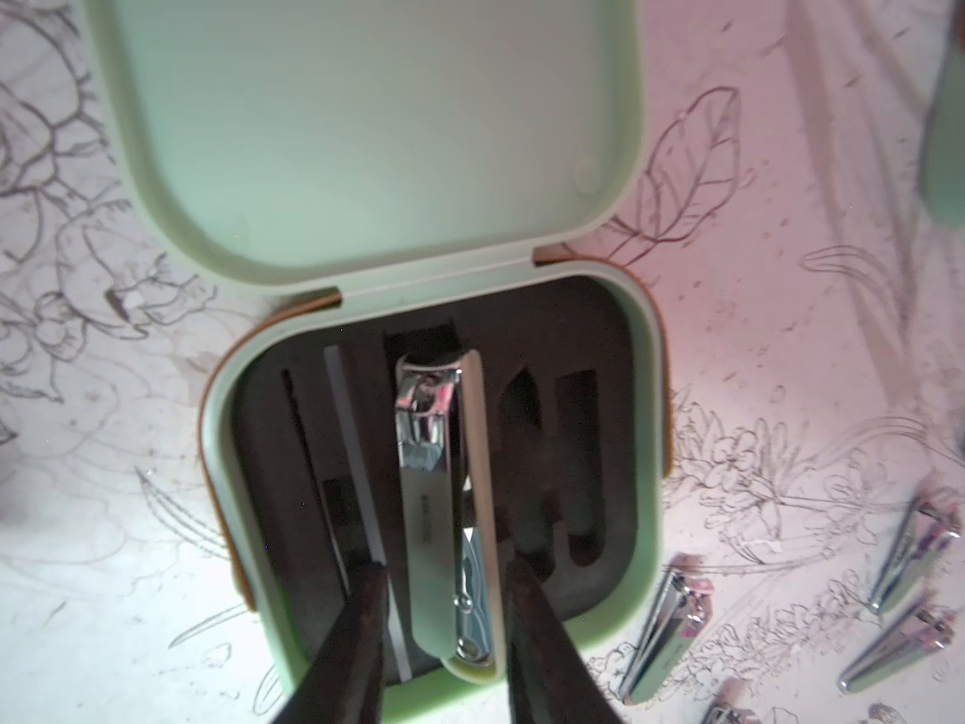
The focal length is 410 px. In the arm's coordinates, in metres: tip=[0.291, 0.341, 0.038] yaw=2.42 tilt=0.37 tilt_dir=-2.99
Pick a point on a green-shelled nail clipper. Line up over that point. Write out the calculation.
Green-shelled nail clipper: at (427, 490)
Where the gripper would land: (447, 576)
Offset right in the picture ≈ -0.005 m
Offset up in the picture ≈ 0.021 m
Picture right, in the arm's axes = (cos(yaw), sin(yaw)) = (cos(2.42), sin(2.42)) = (-0.751, 0.661)
Picture up, in the arm's axes = (-sin(yaw), cos(yaw)) = (-0.661, -0.751)
Move = offset right · picture right + offset up · picture up = -0.005 · (-0.751, 0.661) + 0.021 · (-0.661, -0.751) = (-0.010, -0.019) m
New position = tip + move = (0.291, 0.341) + (-0.010, -0.019) = (0.281, 0.322) m
Distance to move = √((-0.010)² + (-0.019)²) = 0.021 m
Lined up before the move (within 0.02 m)? 0.021 ≥ 0.02, so no
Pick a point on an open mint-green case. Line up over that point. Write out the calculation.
Open mint-green case: at (651, 402)
Where the gripper would land: (447, 576)
Offset right in the picture ≈ 0.059 m
Offset up in the picture ≈ 0.034 m
Picture right, in the arm's axes = (cos(yaw), sin(yaw)) = (cos(2.42), sin(2.42)) = (-0.751, 0.661)
Picture up, in the arm's axes = (-sin(yaw), cos(yaw)) = (-0.661, -0.751)
Move = offset right · picture right + offset up · picture up = 0.059 · (-0.751, 0.661) + 0.034 · (-0.661, -0.751) = (-0.067, 0.013) m
New position = tip + move = (0.291, 0.341) + (-0.067, 0.013) = (0.224, 0.354) m
Distance to move = √((-0.067)² + 0.013²) = 0.068 m
Lined up before the move (within 0.02 m)? 0.068 ≥ 0.02, so no
